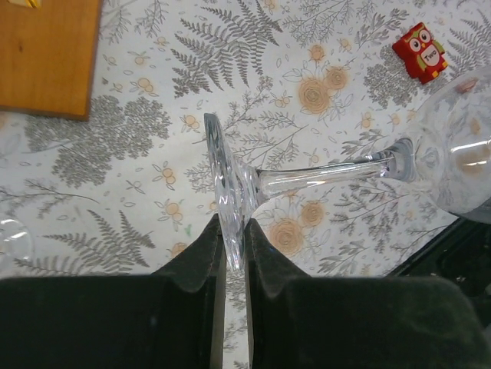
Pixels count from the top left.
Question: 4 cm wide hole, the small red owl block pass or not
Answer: Nope.

